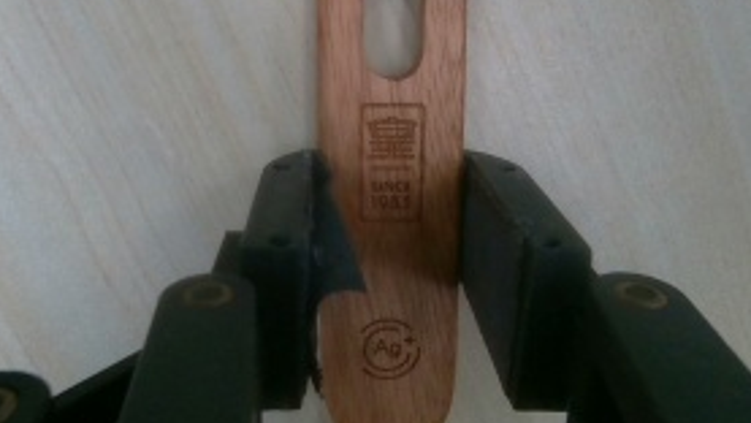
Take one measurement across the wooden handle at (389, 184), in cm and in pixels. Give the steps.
True size ≈ 1.9 cm
Endpoints: (334, 184), (459, 184)
Apparent size = 459 − 334 = 125 px
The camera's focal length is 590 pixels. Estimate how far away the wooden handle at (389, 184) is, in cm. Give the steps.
Depth = focal length × true size ÷ apparent size = 590 × 1.9 ÷ 125 = 9.0 cm
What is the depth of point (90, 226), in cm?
11.2
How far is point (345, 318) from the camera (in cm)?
9.2
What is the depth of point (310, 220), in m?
0.077
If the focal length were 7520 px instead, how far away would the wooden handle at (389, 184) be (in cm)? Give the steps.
Depth = focal length × true size ÷ apparent size = 7520 × 1.9 ÷ 125 = 114.3 cm
